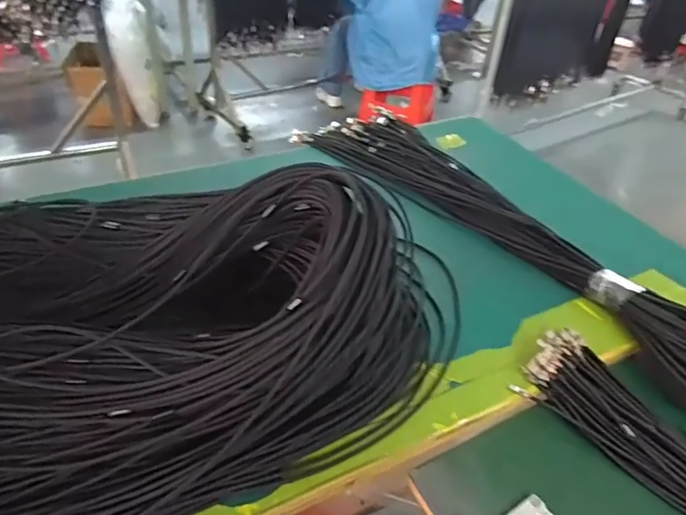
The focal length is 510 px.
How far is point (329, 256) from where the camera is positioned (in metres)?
0.442

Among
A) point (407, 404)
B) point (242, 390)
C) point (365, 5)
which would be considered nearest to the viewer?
point (242, 390)

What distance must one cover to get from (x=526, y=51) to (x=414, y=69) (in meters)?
0.485

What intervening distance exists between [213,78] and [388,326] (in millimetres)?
2170

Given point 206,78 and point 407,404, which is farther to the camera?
point 206,78

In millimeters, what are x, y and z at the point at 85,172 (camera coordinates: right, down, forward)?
(-1155, -381, 2290)

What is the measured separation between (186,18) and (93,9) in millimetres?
966

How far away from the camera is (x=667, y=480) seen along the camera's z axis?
0.473 meters

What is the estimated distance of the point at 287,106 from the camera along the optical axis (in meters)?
2.738

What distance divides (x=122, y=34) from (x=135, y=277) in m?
1.909

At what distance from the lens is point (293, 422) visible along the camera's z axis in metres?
0.460

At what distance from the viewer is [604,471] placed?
49.4cm

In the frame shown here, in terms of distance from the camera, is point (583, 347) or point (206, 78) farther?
point (206, 78)

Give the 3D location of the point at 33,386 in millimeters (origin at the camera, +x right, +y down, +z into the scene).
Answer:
(-263, 110, 433)

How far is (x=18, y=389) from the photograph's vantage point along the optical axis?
1.413 feet

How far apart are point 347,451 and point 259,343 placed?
143 millimetres

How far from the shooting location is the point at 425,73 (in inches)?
94.41

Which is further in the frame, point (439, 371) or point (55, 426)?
point (439, 371)

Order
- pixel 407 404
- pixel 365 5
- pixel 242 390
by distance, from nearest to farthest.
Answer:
pixel 242 390 → pixel 407 404 → pixel 365 5

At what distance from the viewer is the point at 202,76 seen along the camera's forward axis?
255.4 centimetres

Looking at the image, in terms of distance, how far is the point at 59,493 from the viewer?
16.17 inches

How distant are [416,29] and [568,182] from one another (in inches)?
61.66

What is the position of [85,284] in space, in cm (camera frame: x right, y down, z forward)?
(-28.5, 3.0, 56.6)
